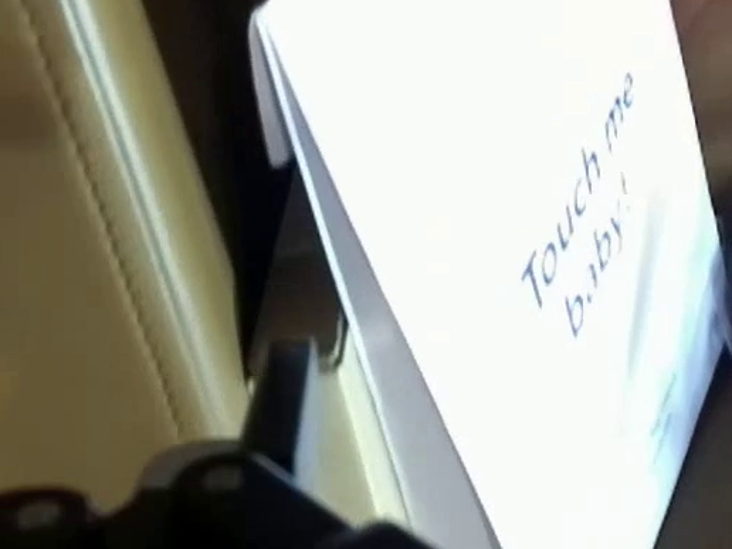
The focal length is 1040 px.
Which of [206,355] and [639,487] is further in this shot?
[639,487]

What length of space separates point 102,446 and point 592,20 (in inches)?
8.68

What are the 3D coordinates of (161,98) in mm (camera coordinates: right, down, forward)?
(-46, -40, 237)

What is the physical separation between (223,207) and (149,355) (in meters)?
0.058

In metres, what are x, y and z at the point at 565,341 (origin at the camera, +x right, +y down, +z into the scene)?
(0.069, 0.023, 0.355)

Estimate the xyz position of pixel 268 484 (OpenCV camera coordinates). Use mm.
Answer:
(-11, 23, 115)

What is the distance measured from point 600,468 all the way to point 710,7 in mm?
196

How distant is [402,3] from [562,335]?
14.1cm

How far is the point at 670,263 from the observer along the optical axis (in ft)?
1.451

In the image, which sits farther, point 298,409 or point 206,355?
point 206,355

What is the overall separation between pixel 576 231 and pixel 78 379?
188mm

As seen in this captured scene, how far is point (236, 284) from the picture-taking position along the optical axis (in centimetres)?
28.2

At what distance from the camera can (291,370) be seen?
14.3 centimetres

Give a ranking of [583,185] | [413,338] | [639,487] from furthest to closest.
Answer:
[639,487]
[583,185]
[413,338]

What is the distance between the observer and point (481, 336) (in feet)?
1.006

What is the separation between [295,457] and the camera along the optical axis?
5.00 inches

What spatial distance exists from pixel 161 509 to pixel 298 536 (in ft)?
0.063

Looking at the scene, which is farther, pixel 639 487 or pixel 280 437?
pixel 639 487

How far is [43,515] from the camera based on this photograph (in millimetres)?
107

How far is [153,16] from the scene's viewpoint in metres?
0.241

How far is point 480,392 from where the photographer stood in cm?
30.9

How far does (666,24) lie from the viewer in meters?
0.422

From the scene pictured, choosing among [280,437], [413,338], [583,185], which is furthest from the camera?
[583,185]
